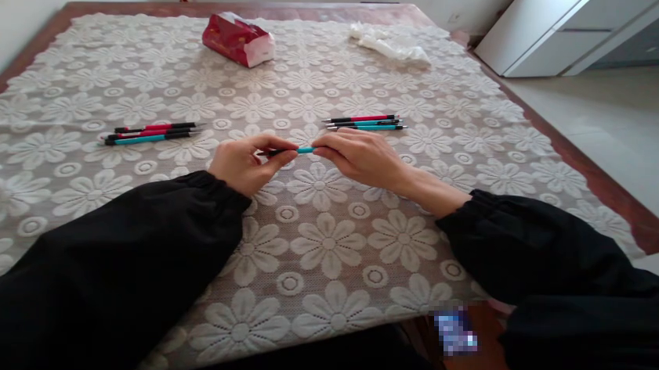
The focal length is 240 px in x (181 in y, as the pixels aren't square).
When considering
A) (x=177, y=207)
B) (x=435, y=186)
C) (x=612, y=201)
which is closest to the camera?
(x=177, y=207)

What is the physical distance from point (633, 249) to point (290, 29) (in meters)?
0.82

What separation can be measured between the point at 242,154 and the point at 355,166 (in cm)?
13.5

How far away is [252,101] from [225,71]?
4.82 inches

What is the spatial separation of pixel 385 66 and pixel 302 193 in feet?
1.40

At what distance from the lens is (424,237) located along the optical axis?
1.073 feet

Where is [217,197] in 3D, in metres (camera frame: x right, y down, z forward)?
(-0.117, 0.016, 0.256)

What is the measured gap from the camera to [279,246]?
11.90 inches

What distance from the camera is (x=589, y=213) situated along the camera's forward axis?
1.211 feet

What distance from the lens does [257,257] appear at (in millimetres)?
296

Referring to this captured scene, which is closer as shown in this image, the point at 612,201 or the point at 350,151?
the point at 350,151

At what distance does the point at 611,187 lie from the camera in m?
0.40

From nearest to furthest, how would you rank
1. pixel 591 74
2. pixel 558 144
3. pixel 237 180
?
1. pixel 237 180
2. pixel 558 144
3. pixel 591 74

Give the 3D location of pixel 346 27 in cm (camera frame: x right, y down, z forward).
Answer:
(4.5, -54.2, 56.9)

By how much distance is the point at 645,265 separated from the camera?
0.34m

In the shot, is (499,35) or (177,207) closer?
(177,207)

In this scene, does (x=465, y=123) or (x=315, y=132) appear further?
(x=465, y=123)

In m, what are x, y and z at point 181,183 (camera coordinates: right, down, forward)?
(-0.161, -0.003, 0.262)

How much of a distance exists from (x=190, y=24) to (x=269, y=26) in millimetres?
187

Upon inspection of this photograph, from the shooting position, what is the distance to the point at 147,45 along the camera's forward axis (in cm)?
45.7

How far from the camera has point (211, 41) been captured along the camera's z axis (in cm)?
43.6

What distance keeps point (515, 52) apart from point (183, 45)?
2047mm

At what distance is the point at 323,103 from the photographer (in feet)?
1.39
